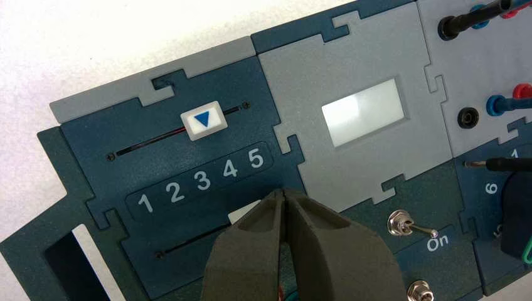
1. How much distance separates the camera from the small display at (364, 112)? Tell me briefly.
Along the camera's viewing axis, the small display at (364, 112) is 15.7cm out.
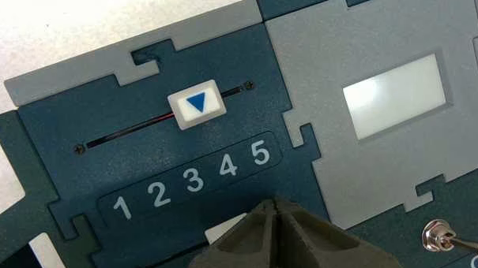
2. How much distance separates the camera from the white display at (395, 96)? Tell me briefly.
Along the camera's viewing axis, the white display at (395, 96) is 15.6cm out.
